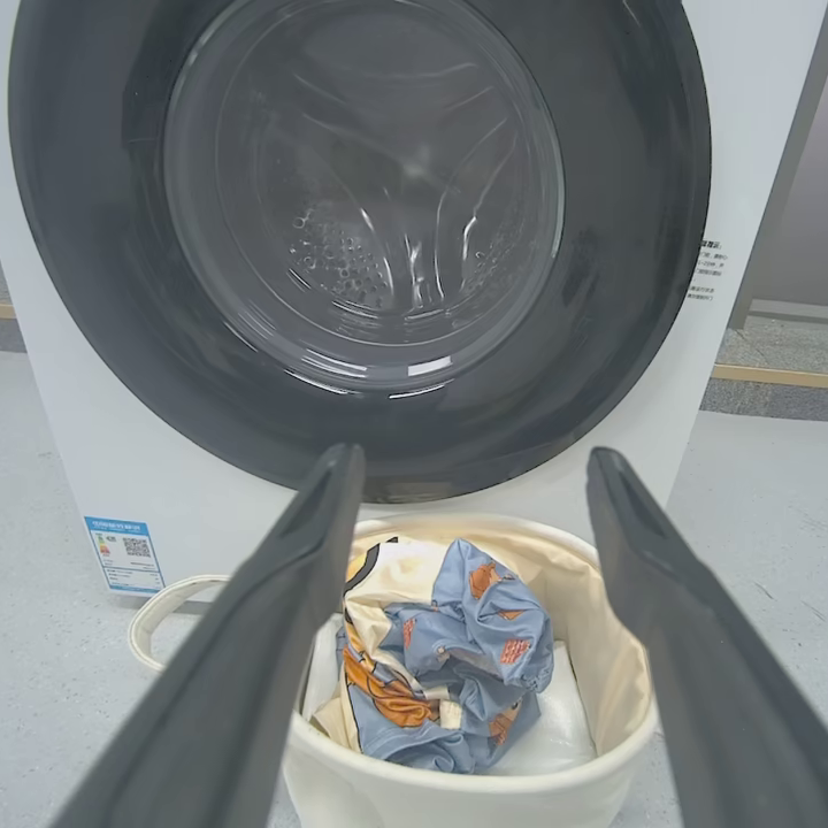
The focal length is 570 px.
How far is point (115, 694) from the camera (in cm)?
57.2
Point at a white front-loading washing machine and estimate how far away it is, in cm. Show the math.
Location: (375, 216)
Edge pixels: (12, 296), (734, 296)
Apparent span = 734 − 12 = 722 px
Actual span ≈ 60.1 cm
Distance = focal length × actual span / apparent span = 570 × 60.1 / 722 = 47.4 cm
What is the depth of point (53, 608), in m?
0.655
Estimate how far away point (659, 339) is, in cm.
43.9
